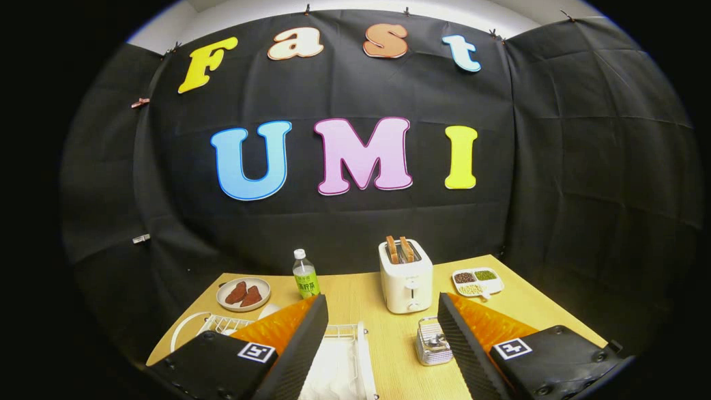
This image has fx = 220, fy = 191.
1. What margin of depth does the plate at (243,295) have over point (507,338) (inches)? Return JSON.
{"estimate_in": 20.8}
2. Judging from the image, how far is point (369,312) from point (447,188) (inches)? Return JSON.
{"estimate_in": 23.8}
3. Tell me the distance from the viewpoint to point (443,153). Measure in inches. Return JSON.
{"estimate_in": 32.0}
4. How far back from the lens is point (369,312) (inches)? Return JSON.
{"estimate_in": 21.3}
